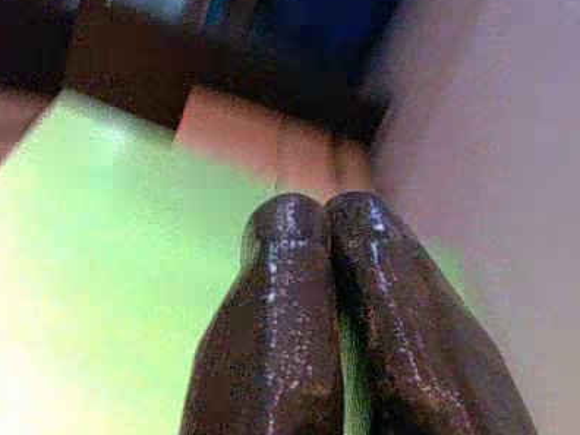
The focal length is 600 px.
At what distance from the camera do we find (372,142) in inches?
39.50

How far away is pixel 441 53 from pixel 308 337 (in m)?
0.867

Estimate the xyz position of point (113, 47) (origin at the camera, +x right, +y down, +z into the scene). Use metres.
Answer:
(-0.268, -0.258, 0.881)

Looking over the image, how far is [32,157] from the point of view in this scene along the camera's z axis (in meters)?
0.512

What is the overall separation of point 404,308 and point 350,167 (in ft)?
2.910

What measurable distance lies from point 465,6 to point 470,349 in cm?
85.9

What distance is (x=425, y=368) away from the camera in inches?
2.43

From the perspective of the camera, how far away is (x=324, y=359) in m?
0.063

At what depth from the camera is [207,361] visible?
0.064m

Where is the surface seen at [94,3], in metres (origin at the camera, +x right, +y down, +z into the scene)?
(-0.286, -0.313, 0.842)

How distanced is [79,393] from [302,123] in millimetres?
680

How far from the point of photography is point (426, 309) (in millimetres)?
68

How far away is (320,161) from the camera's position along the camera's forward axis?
0.915 metres

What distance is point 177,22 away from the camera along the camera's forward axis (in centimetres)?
87.1

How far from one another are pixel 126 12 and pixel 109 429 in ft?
2.218

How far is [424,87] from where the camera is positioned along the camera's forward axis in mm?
887

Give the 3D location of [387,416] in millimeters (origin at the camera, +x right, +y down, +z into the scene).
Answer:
(10, 20, 62)
